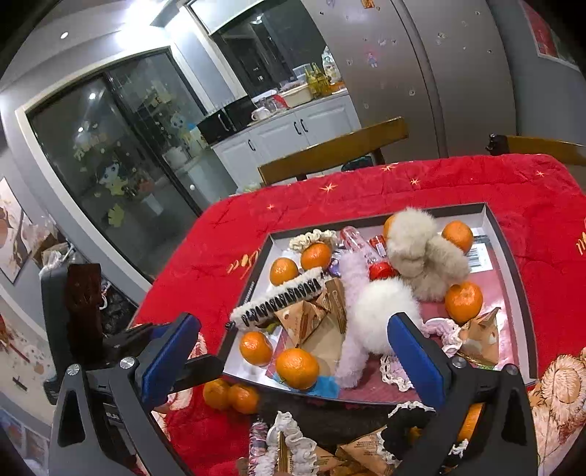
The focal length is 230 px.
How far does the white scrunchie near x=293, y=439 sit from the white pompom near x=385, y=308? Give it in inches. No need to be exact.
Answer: Roughly 5 in in a straight line.
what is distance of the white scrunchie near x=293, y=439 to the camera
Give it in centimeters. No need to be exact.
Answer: 12 cm.
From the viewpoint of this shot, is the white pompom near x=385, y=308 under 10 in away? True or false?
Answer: True.
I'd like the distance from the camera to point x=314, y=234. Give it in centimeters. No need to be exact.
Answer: It's roughly 27 cm from the lens.
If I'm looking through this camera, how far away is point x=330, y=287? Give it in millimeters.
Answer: Point x=330, y=287 sits about 210 mm away.
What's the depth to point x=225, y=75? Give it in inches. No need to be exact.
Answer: The camera is 63 in from point x=225, y=75.
